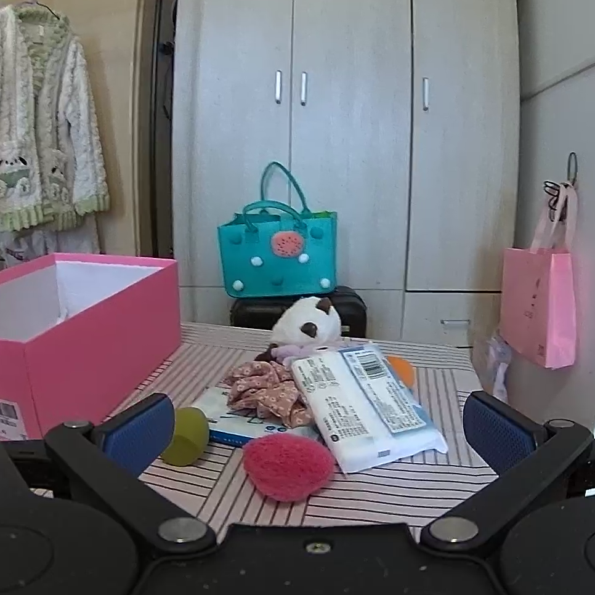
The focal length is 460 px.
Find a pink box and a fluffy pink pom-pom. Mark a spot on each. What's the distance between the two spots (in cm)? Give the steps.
Pink box: pixel (55, 338), depth ≈ 31.1 cm
Fluffy pink pom-pom: pixel (284, 465), depth ≈ 29.2 cm
Gap across the image ≈ 19.7 cm
Depth gap = 31.1 - 29.2 = 1.9 cm
Distance = √(gap across the image² + depth gap²) = √(19.7² + 1.9²) = 19.8 cm
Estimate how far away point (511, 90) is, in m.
1.214
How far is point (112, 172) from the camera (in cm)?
137.2
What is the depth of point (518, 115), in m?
1.236
